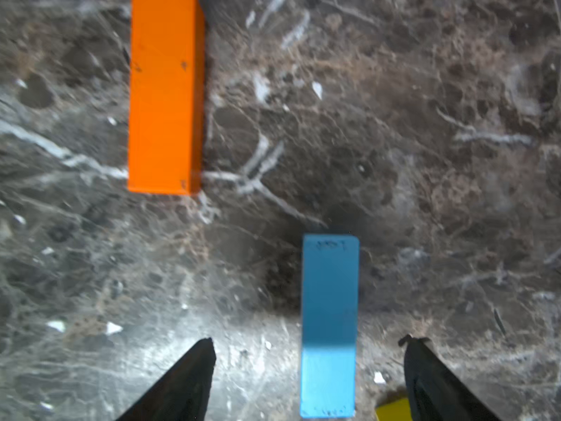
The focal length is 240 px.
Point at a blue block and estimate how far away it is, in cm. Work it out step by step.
Pixel: (329, 252)
Endpoints: (302, 325), (356, 327)
Span in pixels = √((356 − 302)² + (327 − 325)²) = 54 px
Real span ≈ 2.8 cm
Distance = focal length × real span ÷ span in pixels = 240 × 2.8 ÷ 54 = 12.4 cm
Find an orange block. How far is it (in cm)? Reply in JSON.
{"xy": [167, 25], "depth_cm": 11.0}
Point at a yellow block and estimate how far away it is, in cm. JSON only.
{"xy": [397, 407], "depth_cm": 13.4}
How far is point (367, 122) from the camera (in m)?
0.133
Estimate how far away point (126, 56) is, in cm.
12.3
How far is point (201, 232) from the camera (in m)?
0.128
